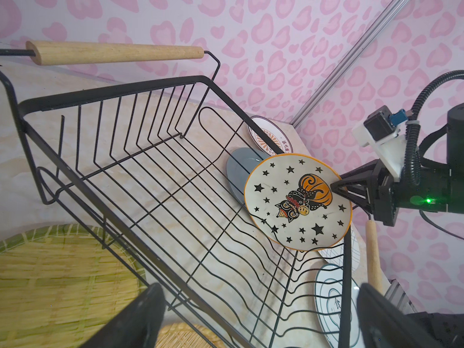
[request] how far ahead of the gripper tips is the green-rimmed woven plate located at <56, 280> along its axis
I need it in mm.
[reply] approx. 107 millimetres
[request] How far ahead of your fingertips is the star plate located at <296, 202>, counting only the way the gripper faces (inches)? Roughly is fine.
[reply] approx. 11 inches
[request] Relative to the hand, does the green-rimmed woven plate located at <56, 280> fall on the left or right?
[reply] left
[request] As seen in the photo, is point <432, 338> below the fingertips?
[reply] yes
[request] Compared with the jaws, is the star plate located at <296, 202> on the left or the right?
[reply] right
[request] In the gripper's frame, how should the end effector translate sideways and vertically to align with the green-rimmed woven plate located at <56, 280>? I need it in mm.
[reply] 241 millimetres left, 122 millimetres down
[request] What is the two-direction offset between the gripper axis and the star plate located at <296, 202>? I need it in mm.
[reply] 80 millimetres right, 130 millimetres down
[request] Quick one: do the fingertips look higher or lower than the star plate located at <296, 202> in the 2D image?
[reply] lower
